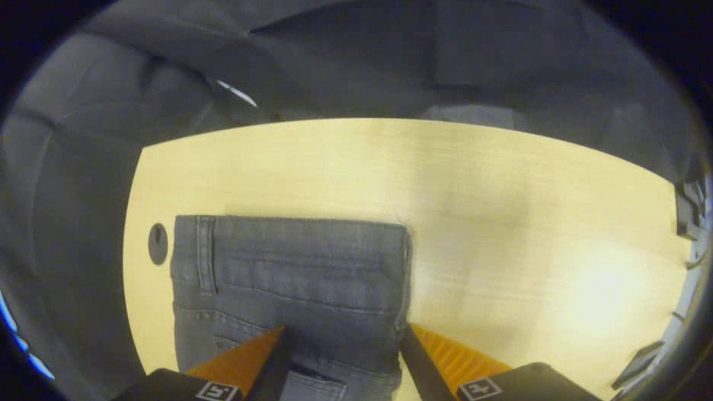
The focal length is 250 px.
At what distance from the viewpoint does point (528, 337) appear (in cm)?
11.1

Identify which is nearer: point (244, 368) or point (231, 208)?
point (244, 368)

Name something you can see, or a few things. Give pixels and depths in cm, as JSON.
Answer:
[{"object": "pale wooden bench", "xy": [506, 197], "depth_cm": 13.1}]

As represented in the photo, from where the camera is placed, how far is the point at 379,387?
114 millimetres

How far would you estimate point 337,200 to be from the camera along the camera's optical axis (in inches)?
6.09

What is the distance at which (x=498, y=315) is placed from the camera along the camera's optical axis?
0.120 meters

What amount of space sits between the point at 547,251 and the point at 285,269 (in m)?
0.170

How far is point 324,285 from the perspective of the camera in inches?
5.11

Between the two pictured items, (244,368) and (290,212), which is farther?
(290,212)

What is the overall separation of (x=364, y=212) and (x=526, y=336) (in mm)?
152

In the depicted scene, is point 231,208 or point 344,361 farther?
point 231,208

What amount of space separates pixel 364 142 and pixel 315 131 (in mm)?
37

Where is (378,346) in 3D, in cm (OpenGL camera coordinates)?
(1.4, -9.7, -11.9)

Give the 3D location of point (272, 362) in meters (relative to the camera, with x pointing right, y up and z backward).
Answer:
(-0.040, -0.086, -0.087)

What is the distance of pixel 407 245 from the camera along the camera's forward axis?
13.5 cm

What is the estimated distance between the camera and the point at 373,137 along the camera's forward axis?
15.6cm

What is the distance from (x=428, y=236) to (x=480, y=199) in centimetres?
4.2

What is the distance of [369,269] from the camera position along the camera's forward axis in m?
0.131
